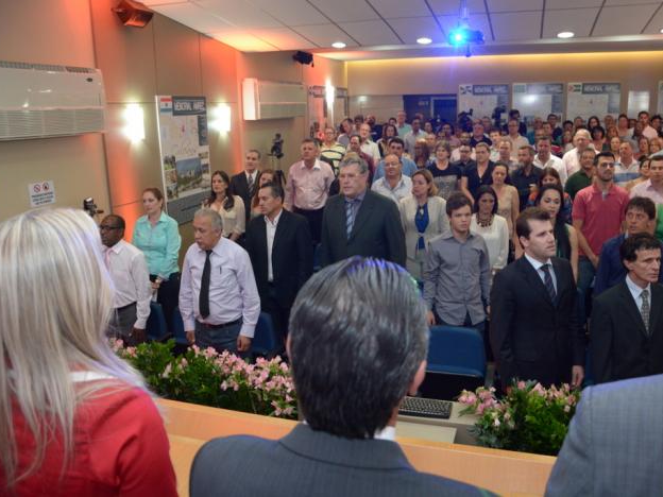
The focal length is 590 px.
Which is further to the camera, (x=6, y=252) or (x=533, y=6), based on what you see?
(x=533, y=6)

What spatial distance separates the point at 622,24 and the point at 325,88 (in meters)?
6.90

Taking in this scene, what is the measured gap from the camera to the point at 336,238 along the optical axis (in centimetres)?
461

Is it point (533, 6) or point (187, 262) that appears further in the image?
point (533, 6)

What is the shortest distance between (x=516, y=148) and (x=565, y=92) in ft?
16.1

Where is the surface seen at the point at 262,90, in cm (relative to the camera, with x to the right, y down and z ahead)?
(-107, -246, 929)

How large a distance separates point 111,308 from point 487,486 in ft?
4.55

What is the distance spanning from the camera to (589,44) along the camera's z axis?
412 inches

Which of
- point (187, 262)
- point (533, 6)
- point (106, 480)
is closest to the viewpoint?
point (106, 480)

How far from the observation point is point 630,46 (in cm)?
1111

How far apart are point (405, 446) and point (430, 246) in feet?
7.75

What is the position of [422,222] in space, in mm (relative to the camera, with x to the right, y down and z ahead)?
(838, -240, 5455)

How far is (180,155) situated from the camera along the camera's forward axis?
7272 millimetres

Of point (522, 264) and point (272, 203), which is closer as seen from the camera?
point (522, 264)

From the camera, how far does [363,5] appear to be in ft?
21.2

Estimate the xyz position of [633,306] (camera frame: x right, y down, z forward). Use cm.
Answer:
(160, 31, 311)

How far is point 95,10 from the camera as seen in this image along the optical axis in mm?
5699

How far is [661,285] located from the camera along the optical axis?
3.25 metres

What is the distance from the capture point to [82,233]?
1175mm

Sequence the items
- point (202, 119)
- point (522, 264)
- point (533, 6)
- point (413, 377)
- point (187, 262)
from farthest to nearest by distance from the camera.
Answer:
point (202, 119) → point (533, 6) → point (187, 262) → point (522, 264) → point (413, 377)

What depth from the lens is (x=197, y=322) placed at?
13.8 feet

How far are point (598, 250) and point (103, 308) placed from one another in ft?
16.9

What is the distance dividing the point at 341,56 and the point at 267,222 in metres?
8.91
